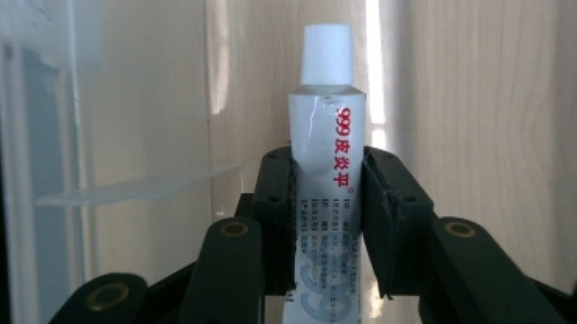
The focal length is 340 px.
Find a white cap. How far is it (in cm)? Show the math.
Pixel: (328, 38)
Endpoints: (326, 24), (326, 84)
Size in the image = 84 - 24 = 60 px
True size: about 1.7 cm
Distance = focal length * true size / size in the image = 340 * 1.7 / 60 = 9.6 cm
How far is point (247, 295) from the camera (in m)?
0.05
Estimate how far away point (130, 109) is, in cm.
15.6
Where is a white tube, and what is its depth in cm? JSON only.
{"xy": [328, 103], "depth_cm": 9.0}
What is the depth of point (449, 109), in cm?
15.6
